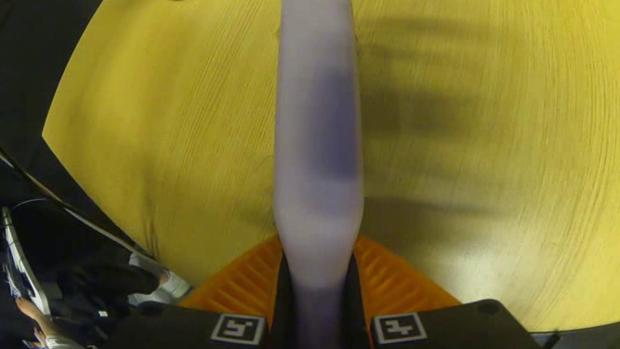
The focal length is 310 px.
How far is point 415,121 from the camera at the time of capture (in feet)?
0.503

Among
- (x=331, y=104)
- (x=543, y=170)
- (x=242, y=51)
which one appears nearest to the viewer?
(x=331, y=104)

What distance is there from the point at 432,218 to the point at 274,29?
169 millimetres

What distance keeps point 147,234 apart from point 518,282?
0.904 feet

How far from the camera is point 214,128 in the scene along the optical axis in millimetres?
197

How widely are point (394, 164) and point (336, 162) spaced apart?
2.92 inches

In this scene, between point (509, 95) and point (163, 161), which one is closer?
point (509, 95)

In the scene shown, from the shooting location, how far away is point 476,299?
0.144 meters

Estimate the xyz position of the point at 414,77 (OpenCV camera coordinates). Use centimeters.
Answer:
(6.0, -6.0, 15.2)

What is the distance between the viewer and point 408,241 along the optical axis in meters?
0.157

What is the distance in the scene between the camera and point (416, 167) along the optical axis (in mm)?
154

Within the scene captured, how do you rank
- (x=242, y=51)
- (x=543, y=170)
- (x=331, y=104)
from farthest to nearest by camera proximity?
(x=242, y=51) → (x=543, y=170) → (x=331, y=104)

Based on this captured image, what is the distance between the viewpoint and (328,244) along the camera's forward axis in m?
0.100

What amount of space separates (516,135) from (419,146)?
0.057 metres

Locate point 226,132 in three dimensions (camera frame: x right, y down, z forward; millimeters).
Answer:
(-57, -31, 193)

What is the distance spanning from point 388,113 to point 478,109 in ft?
0.171

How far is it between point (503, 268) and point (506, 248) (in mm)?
15

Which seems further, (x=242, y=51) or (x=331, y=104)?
(x=242, y=51)

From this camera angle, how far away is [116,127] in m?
0.238

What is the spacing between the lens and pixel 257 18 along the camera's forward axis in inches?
7.17

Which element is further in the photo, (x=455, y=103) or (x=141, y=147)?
(x=141, y=147)

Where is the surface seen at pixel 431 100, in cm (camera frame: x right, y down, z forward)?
(6.8, -4.4, 15.0)

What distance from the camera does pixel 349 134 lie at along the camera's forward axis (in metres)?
0.095
